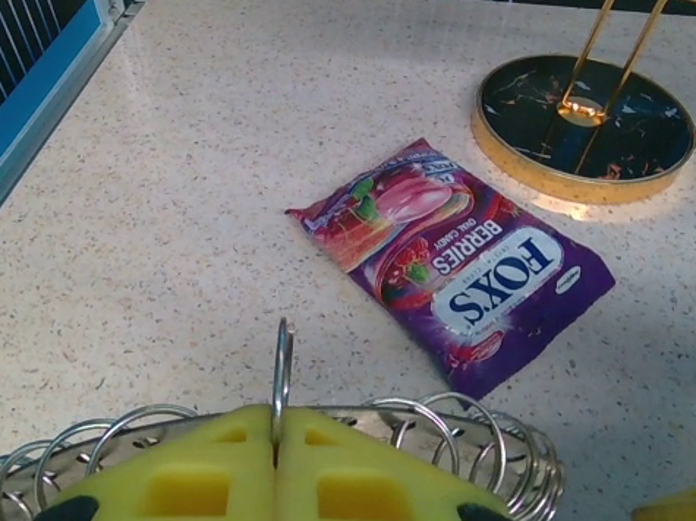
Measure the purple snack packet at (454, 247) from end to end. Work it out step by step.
Real size ~ 15.2 cm
Opposite edges: (377, 166), (546, 345)
Apparent size = sqrt((546 - 377)**2 + (345 - 166)**2) = 246 px
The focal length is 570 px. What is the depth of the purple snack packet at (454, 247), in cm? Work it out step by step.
Depth = focal length * real size / apparent size = 570 * 15.2 / 246 = 35.2 cm
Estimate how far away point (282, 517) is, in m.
0.061
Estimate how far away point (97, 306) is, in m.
0.362
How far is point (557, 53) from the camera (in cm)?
51.4
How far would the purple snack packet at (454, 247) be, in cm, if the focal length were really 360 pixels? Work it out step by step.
Depth = focal length * real size / apparent size = 360 * 15.2 / 246 = 22.2 cm
